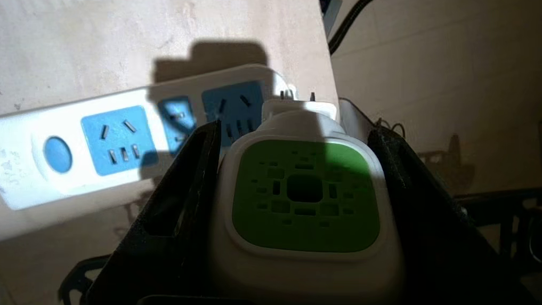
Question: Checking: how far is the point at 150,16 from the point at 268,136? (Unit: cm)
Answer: 15.7

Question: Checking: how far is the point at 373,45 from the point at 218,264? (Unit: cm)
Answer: 109.1

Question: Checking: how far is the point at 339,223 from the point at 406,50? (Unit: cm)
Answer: 112.9

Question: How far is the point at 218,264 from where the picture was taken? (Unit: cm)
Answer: 7.7

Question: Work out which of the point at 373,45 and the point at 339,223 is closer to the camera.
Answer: point at 339,223

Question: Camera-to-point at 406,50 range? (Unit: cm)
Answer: 108.1

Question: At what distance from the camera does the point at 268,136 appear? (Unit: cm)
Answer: 10.1

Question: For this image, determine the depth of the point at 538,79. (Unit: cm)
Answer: 120.2

